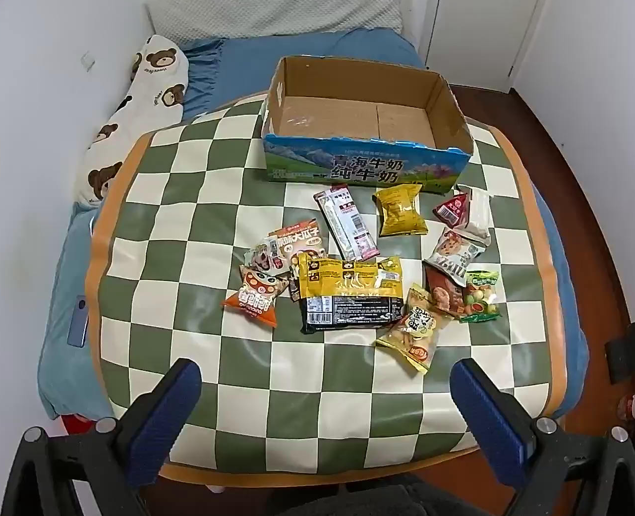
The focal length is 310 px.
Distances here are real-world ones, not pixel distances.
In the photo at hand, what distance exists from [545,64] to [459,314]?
2240 mm

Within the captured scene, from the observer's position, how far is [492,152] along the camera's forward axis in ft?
2.059

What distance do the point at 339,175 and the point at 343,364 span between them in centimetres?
33.1

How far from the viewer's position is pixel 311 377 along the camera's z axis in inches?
18.03

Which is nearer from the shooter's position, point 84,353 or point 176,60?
point 84,353

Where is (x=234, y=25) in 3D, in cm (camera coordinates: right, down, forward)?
(-48.2, -135.0, 133.4)

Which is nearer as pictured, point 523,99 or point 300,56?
point 300,56

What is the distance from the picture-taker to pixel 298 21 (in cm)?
137.5

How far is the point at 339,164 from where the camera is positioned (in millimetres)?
513

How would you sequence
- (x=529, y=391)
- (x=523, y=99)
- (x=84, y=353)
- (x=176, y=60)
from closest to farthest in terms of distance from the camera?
(x=529, y=391) → (x=84, y=353) → (x=176, y=60) → (x=523, y=99)

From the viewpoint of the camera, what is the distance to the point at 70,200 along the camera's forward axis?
0.823m

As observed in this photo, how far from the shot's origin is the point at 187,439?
402 mm

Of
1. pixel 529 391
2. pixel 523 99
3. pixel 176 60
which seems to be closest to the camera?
pixel 529 391

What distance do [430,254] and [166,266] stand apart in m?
0.483

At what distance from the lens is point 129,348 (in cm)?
43.8

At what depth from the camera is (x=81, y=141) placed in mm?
859

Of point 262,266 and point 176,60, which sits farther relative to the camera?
point 176,60

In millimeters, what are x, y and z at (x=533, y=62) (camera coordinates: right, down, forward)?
(1614, -1504, 1498)

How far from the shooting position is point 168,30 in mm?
1250

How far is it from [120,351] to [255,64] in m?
1.406

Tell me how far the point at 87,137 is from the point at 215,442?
1201 millimetres

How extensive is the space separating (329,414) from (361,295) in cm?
20.0

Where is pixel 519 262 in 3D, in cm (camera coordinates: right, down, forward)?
(40.9, 0.5, 52.0)
